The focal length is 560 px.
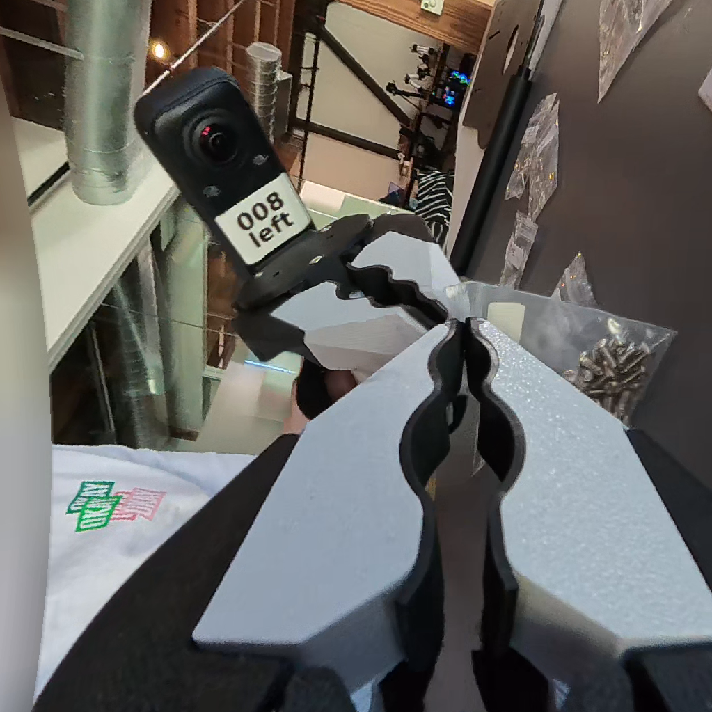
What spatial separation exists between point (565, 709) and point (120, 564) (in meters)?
0.321

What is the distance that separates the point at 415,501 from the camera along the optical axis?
8.1cm

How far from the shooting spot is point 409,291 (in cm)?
19.2

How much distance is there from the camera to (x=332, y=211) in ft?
14.144

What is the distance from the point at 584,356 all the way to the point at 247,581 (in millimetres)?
107

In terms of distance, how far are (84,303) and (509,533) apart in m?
3.392

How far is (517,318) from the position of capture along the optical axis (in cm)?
14.4

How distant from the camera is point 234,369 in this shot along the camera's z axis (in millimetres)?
3212

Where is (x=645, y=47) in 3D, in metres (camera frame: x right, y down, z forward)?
(0.113, -0.119, 0.202)

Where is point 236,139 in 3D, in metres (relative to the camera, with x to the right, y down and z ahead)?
(-0.047, -0.093, 0.260)

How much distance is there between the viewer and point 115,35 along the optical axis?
307.0 centimetres

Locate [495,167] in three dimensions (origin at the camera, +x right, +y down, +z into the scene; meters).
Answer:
(0.108, -0.141, 0.411)

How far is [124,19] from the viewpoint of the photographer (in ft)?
9.958

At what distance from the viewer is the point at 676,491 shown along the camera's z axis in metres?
0.075

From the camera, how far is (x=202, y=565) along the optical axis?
0.255 feet
